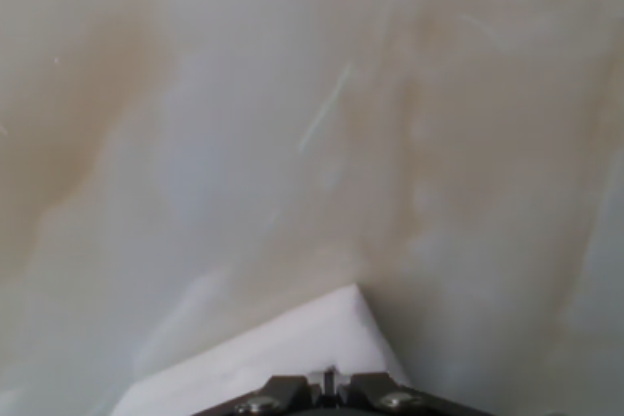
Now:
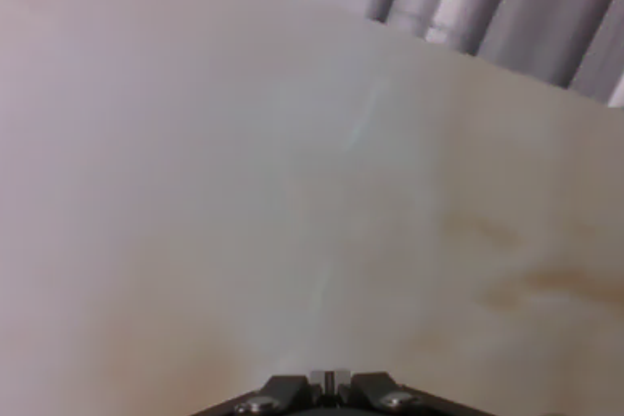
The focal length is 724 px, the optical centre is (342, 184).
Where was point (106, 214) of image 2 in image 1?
out of view
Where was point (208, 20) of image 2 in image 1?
out of view
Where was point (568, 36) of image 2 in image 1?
out of view
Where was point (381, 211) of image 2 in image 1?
out of view
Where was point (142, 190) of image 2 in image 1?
out of view
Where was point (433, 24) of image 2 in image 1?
out of view
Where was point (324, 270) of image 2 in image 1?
out of view
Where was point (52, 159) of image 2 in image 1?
out of view
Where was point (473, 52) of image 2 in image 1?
out of view
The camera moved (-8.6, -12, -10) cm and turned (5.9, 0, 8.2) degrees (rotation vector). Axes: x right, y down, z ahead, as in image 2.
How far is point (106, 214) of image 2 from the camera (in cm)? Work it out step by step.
In image 1: out of view, so can't triangulate
Estimated depth: about 35.7 cm
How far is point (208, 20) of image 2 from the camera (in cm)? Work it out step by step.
In image 1: out of view, so can't triangulate
Estimated depth: about 33.8 cm
